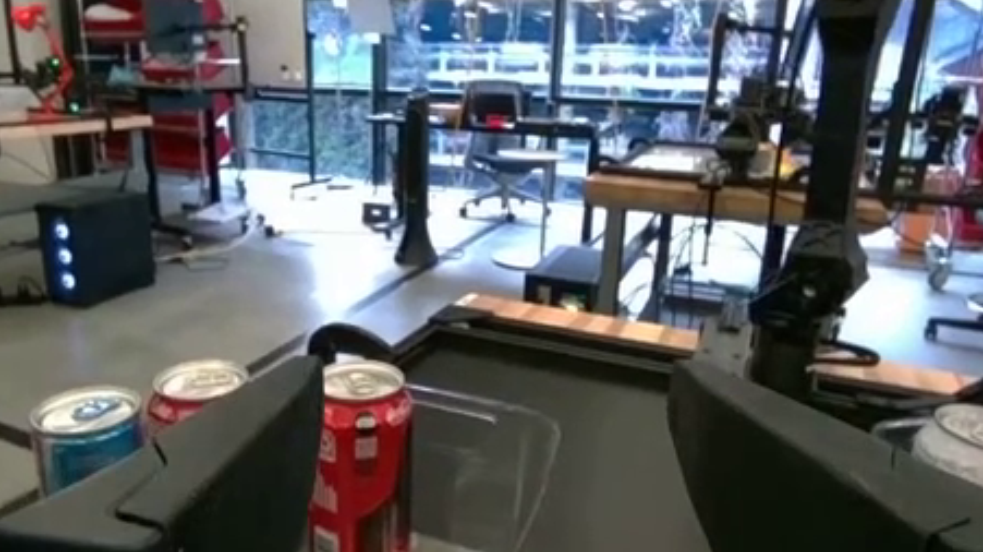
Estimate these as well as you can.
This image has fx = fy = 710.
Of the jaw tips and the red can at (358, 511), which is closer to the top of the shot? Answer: The jaw tips.
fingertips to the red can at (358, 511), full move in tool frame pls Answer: 56mm left, 215mm down, 239mm forward.
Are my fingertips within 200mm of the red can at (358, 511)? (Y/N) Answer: N.
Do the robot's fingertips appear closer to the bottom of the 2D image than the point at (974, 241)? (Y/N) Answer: Y.
